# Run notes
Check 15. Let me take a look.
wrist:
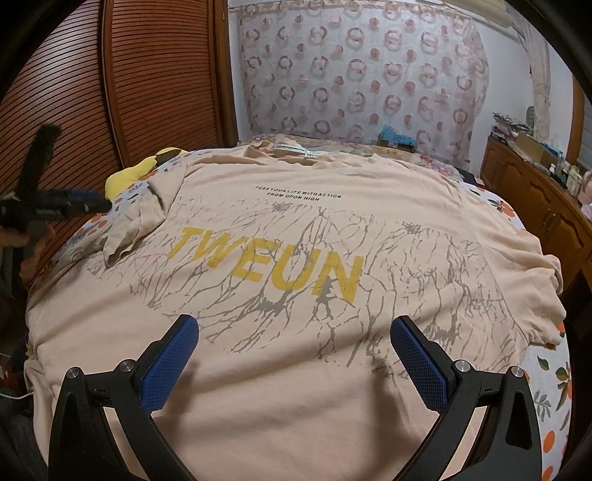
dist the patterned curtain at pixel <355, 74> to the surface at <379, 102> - 1 ft.
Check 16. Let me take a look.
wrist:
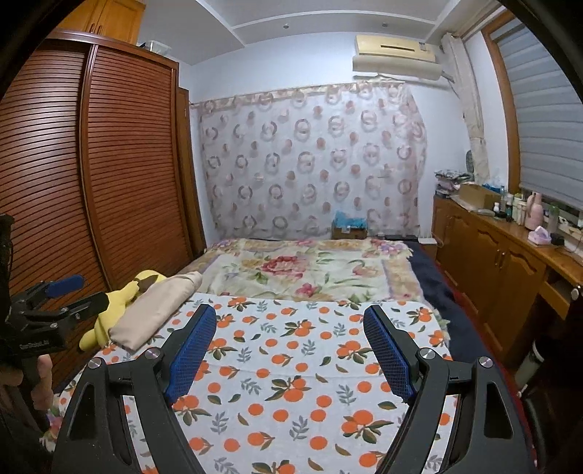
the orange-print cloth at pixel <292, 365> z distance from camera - 1 ft.
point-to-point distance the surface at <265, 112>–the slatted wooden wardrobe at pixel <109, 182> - 5 ft.
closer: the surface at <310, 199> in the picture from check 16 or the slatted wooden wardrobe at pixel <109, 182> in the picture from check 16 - The slatted wooden wardrobe at pixel <109, 182> in the picture from check 16.
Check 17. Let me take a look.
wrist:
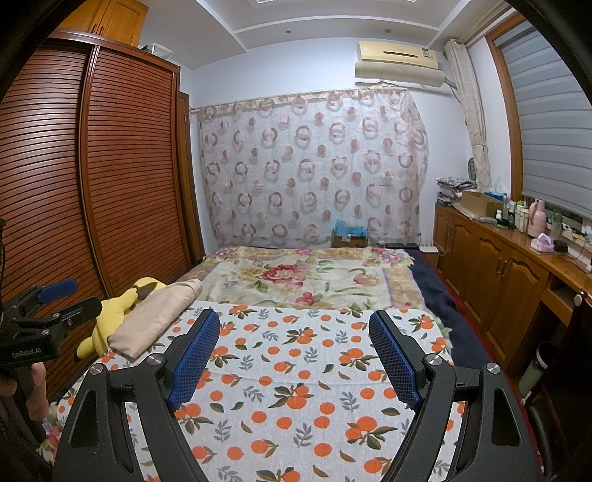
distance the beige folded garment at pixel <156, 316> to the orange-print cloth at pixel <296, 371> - 1 ft.
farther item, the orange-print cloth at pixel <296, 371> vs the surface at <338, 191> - The surface at <338, 191>.
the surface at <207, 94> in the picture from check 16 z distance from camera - 6 ft.
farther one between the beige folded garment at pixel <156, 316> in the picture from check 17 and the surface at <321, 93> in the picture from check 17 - The surface at <321, 93> in the picture from check 17.
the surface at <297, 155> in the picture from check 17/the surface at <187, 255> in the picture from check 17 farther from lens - The surface at <297, 155> in the picture from check 17.
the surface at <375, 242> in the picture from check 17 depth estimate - 7 ft.
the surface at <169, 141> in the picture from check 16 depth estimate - 4 ft.
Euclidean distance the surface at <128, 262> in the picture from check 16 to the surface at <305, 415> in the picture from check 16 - 3 ft.
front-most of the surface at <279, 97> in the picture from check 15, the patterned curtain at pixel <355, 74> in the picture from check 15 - The patterned curtain at pixel <355, 74> in the picture from check 15.
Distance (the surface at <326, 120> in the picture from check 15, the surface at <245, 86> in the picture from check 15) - 3 ft.
